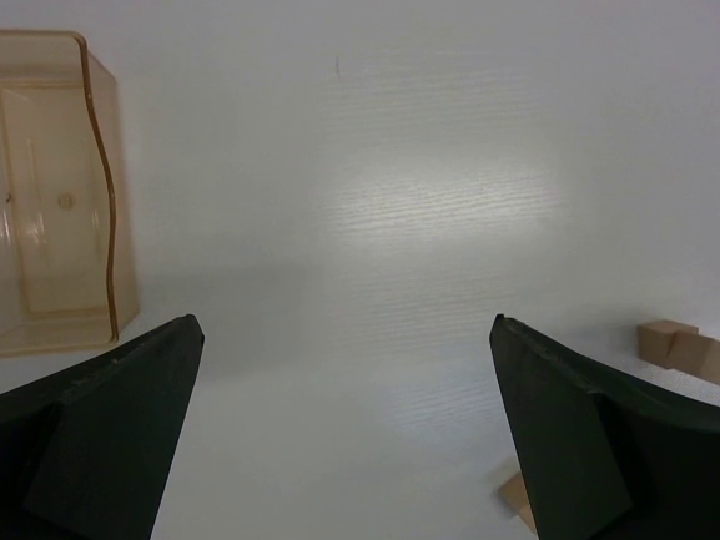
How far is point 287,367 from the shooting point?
338 millimetres

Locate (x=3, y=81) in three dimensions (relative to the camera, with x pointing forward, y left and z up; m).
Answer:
(0.280, 0.206, 0.108)

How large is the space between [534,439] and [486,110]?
281mm

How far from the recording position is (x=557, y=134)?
14.01 inches

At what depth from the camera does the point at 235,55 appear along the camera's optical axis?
0.31 metres

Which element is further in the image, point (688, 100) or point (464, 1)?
point (688, 100)

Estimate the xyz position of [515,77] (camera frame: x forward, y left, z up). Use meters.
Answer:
(0.344, -0.111, 0.137)

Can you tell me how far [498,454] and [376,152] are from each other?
248mm

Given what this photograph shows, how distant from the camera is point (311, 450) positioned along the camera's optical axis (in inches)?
13.73

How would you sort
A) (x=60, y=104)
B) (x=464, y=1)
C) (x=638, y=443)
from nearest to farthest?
(x=638, y=443), (x=60, y=104), (x=464, y=1)

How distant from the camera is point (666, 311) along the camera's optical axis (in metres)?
0.40

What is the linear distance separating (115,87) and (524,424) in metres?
0.29

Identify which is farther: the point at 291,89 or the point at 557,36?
the point at 557,36

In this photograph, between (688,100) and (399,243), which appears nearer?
(399,243)

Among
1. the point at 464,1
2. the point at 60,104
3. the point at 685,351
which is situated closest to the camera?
the point at 60,104

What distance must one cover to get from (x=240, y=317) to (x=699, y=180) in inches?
14.65

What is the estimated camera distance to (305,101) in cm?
31.8

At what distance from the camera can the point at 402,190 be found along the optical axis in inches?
13.32

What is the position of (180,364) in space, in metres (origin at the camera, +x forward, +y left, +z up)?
(0.134, 0.049, -0.026)

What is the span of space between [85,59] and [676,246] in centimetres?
42.7

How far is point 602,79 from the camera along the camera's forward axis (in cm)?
35.7

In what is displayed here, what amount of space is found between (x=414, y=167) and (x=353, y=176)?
0.143ft

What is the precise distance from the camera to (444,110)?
337mm
